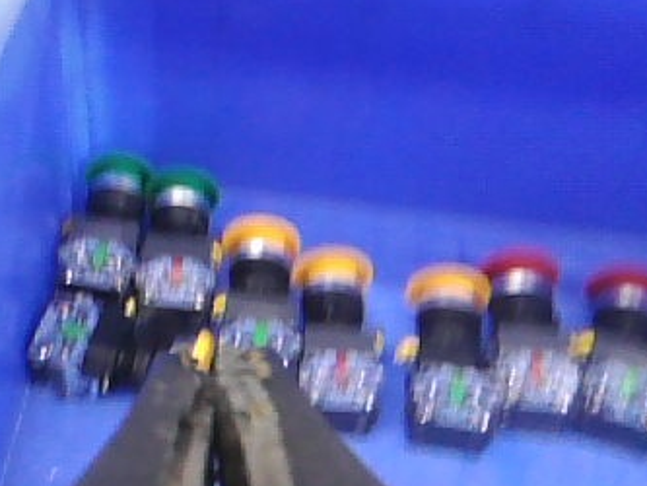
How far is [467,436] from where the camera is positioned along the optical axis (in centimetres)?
41.8

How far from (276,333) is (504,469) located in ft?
0.37

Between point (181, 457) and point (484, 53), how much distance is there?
1.183 feet

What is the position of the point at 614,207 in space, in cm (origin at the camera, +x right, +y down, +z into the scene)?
(14.5, -1.9, 50.0)

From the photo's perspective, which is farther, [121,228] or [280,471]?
[121,228]

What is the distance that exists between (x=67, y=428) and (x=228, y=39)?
0.608 feet

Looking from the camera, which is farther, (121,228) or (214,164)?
(214,164)

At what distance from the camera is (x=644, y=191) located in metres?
0.49

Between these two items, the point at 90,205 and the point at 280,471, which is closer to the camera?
the point at 280,471

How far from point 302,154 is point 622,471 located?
7.96 inches

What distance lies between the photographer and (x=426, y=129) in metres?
0.46

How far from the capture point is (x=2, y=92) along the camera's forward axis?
1.072 ft

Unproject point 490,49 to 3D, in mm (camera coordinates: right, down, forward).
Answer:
(73, -85, 427)

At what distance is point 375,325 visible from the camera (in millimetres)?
461

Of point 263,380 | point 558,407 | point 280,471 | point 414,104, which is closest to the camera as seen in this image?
point 280,471

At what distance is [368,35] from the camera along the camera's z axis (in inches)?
16.63

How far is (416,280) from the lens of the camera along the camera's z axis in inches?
17.77

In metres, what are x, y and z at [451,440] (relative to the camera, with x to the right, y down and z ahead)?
(0.054, 0.084, 0.421)

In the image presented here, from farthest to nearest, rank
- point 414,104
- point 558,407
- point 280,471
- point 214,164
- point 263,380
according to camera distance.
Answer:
point 214,164 > point 414,104 > point 558,407 > point 263,380 > point 280,471

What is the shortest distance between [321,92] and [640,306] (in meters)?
0.17

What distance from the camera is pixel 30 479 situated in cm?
38.6

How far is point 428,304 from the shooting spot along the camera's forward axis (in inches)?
17.49

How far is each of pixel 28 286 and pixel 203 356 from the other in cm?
7.9
